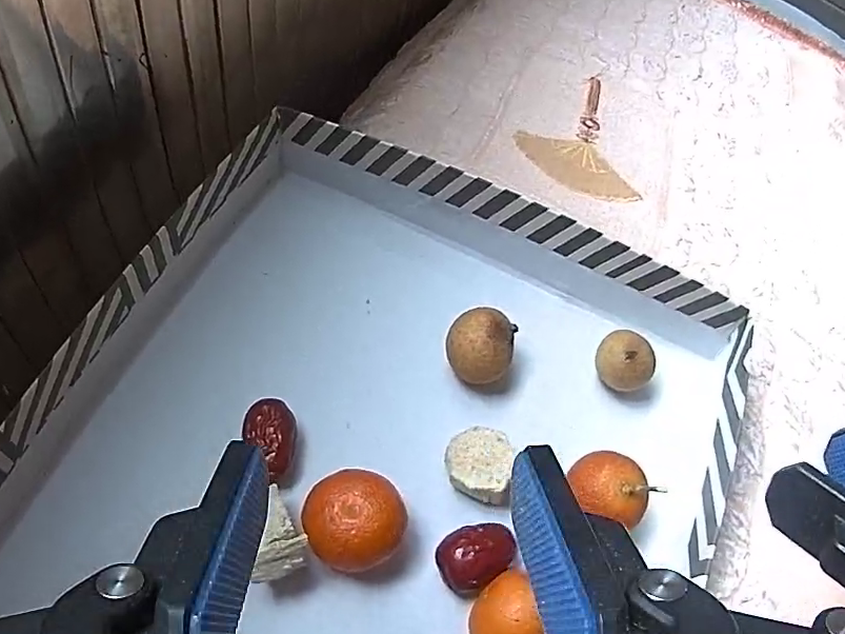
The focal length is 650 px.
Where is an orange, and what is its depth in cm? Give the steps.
Position in the image: (350, 515)
Edge pixels: (308, 542), (400, 497)
Span in pixels = sqrt((400 - 308)^2 + (542 - 497)^2) = 102 px
Physical span ≈ 3.2 cm
Depth = focal length * physical span / span in pixels = 650 * 3.2 / 102 = 20.4 cm
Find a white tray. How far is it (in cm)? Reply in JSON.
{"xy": [316, 273], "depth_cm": 26.8}
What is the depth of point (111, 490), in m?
0.209
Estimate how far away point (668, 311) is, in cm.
25.5
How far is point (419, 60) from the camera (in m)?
0.367
